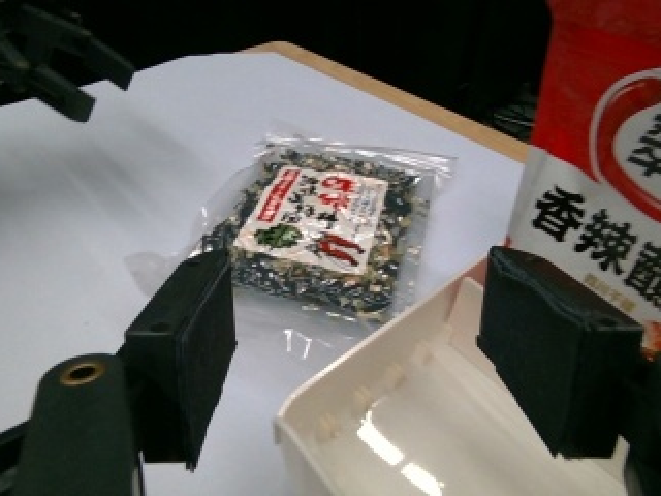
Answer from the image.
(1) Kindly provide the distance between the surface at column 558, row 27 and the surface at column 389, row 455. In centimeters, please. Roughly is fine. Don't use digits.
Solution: Twenty-three centimetres.
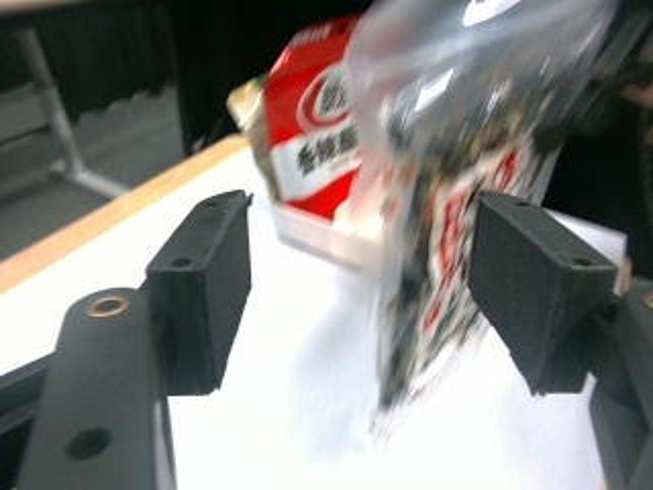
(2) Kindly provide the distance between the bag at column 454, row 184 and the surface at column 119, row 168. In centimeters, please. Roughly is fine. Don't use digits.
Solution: Two hundred three centimetres.
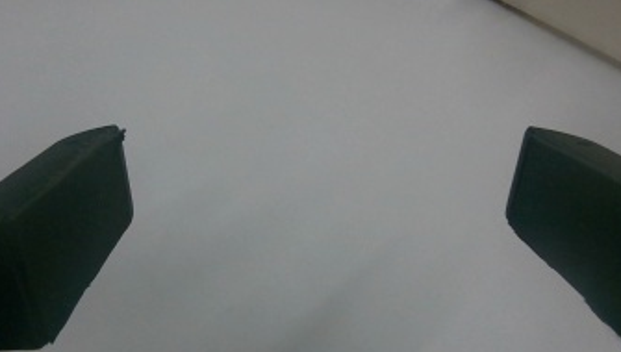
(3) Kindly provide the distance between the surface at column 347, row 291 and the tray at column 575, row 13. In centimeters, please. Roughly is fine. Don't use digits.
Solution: Thirty-three centimetres.
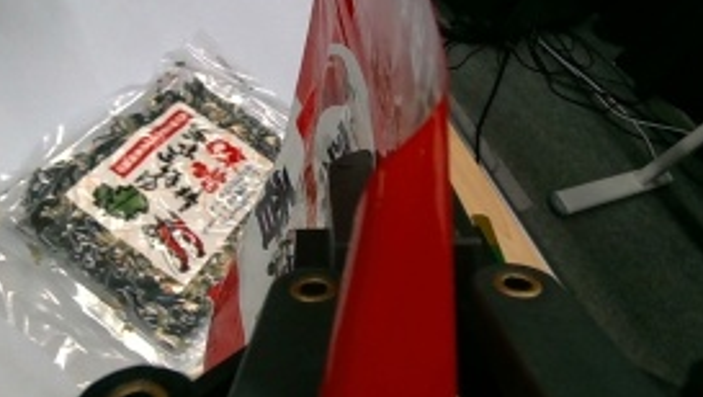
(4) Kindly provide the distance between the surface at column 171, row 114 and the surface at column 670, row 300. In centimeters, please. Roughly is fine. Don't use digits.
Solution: One hundred fifty-two centimetres.
